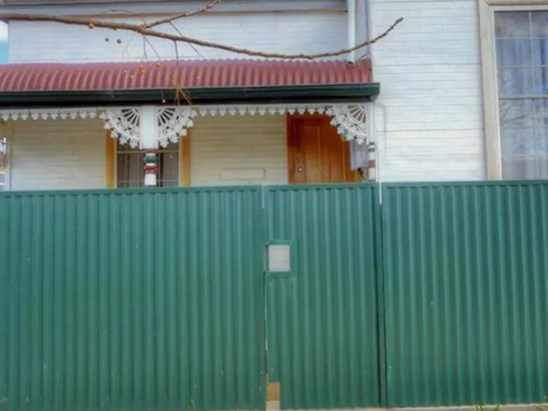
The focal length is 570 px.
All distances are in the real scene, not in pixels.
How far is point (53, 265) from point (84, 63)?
4447mm

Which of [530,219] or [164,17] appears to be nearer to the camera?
[530,219]

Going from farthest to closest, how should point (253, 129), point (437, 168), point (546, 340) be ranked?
point (253, 129) > point (437, 168) > point (546, 340)

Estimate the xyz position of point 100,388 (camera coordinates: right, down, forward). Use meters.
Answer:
(-1.41, 1.49, 4.92)

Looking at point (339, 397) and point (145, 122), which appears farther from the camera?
point (145, 122)

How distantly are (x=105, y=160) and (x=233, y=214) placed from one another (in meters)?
4.61

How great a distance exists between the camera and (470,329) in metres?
4.71

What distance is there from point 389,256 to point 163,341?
2.02m

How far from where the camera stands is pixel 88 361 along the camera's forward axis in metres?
4.94

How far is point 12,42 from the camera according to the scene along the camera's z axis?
965 centimetres

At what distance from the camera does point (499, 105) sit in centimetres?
641

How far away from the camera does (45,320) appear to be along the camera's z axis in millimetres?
4984

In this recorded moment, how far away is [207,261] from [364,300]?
1370 millimetres

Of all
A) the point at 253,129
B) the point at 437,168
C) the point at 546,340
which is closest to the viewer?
the point at 546,340

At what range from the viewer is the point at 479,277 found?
4.73 metres

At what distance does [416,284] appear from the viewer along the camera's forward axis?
4.77 m

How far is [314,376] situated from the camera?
480 cm

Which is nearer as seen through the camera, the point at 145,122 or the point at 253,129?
the point at 145,122

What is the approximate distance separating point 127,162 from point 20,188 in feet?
5.17

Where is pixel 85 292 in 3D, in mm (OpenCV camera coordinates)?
(-1559, 718, 4978)

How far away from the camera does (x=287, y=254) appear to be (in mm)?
4839

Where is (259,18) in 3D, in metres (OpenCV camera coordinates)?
(-0.22, -3.22, 9.62)

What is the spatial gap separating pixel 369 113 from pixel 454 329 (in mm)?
2827
